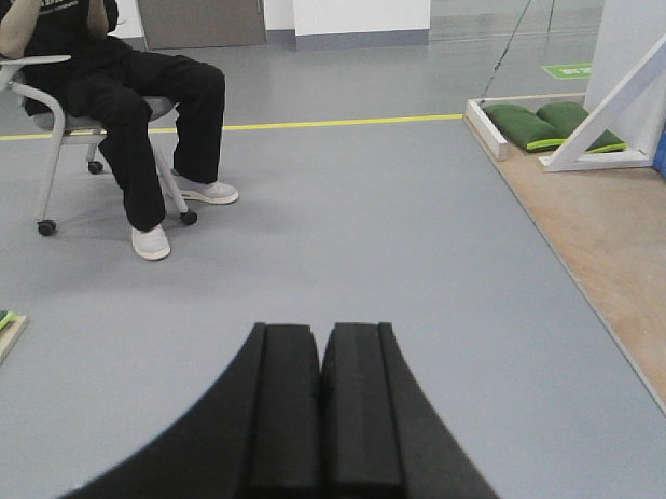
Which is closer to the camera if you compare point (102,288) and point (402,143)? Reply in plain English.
Point (102,288) is closer to the camera.
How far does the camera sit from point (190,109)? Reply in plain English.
Estimated at 1.75 metres.
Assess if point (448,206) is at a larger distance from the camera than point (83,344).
yes
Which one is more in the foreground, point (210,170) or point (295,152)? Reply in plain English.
point (210,170)
